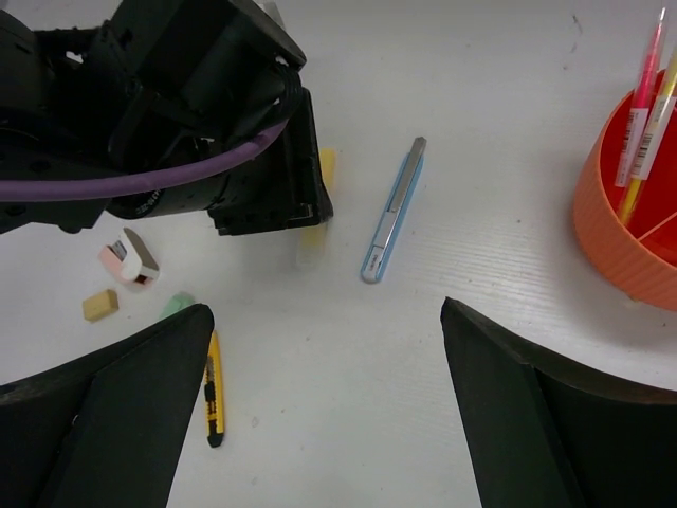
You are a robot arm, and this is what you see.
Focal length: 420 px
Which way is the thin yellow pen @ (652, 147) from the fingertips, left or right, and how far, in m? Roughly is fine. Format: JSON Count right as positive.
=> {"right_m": 0.19}
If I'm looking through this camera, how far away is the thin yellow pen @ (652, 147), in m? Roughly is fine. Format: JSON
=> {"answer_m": 0.25}
